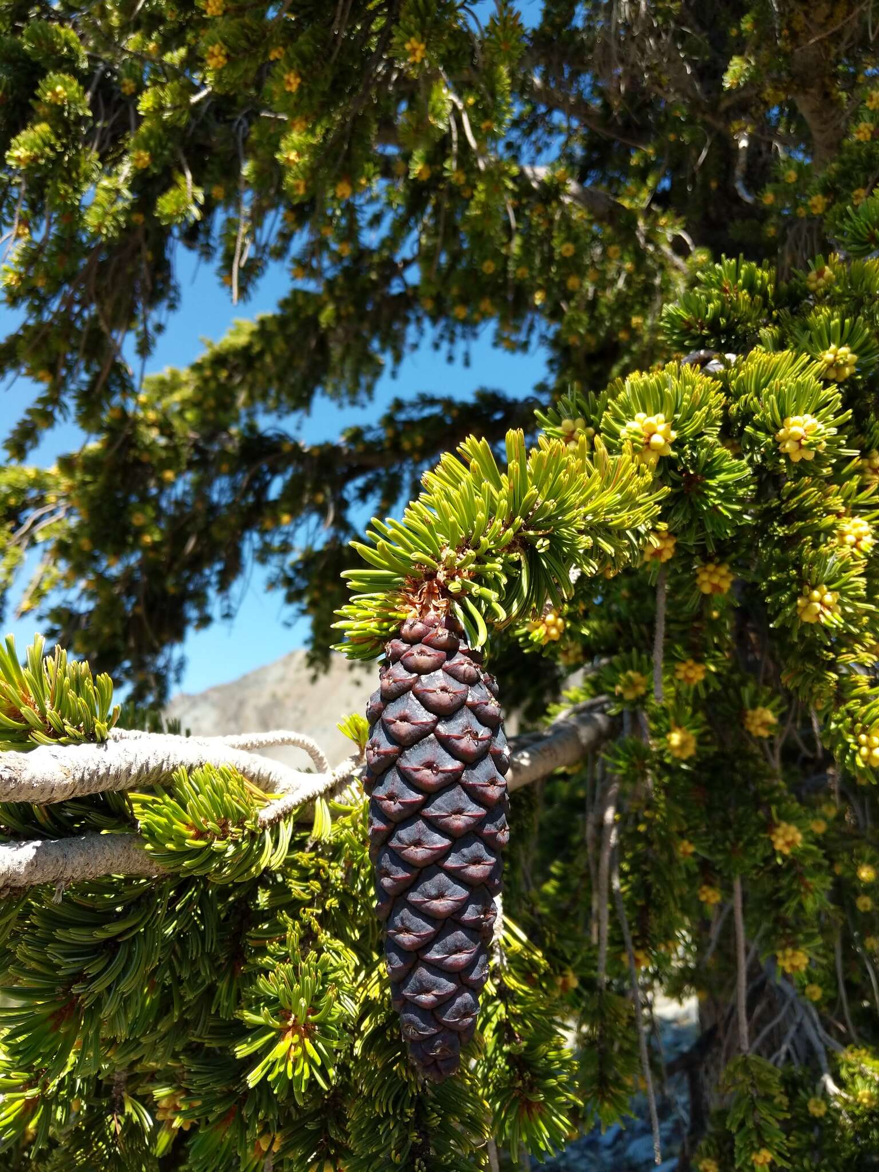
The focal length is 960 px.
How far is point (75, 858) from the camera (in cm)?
23.1
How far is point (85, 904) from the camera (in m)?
0.245
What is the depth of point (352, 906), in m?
0.284
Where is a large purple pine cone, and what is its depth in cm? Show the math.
Pixel: (437, 831)
Edges: (434, 617), (437, 1081)
Size in pixels = √((437 − 434)² + (1081 − 617)²) = 464 px
True size ≈ 11.0 cm
Distance = focal length × true size ÷ size in pixels = 960 × 11.0 ÷ 464 = 22.8 cm
